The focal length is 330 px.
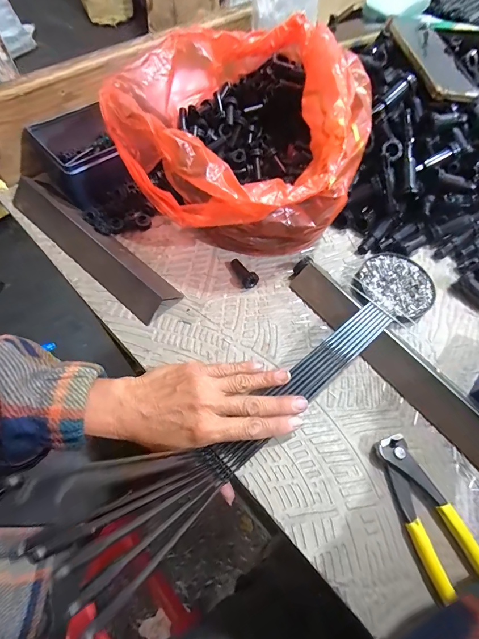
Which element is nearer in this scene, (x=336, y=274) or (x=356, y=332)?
(x=356, y=332)

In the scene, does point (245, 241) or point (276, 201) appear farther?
point (245, 241)

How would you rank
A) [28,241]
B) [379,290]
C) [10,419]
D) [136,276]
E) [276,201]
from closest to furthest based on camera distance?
[10,419]
[276,201]
[136,276]
[379,290]
[28,241]

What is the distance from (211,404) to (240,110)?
14.95 inches

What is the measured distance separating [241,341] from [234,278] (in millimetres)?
78

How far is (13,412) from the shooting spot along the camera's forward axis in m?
0.244

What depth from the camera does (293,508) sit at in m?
0.267

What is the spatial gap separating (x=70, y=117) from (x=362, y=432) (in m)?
0.486

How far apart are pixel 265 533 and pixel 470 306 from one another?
2.774 ft

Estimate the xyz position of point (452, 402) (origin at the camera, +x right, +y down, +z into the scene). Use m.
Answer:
(0.195, 0.076, 0.302)

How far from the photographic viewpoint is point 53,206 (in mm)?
374

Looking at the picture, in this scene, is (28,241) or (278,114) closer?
(278,114)

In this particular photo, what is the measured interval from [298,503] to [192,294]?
0.730ft

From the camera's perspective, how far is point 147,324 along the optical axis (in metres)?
0.334

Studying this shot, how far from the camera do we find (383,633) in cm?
23.3

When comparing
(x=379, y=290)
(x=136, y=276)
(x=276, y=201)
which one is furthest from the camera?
(x=379, y=290)

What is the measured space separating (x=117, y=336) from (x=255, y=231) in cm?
17.8

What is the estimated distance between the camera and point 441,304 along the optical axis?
0.380 m

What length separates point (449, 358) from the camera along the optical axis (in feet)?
1.136

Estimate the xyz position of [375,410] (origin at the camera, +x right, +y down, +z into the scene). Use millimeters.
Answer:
(129, 86, 311)

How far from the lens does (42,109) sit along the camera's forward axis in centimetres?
38.0

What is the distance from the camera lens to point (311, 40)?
0.369m

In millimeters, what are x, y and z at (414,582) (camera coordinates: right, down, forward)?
(131, 197, 246)
